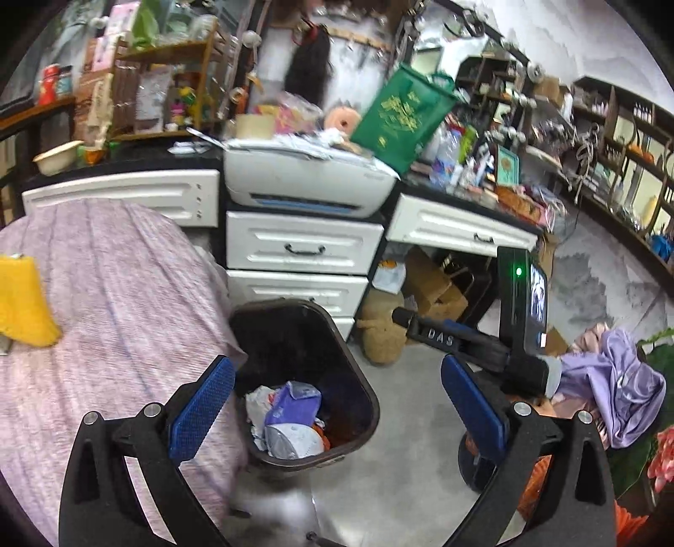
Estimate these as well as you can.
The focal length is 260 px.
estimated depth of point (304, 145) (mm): 528
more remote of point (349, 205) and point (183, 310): point (349, 205)
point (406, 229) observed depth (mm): 743
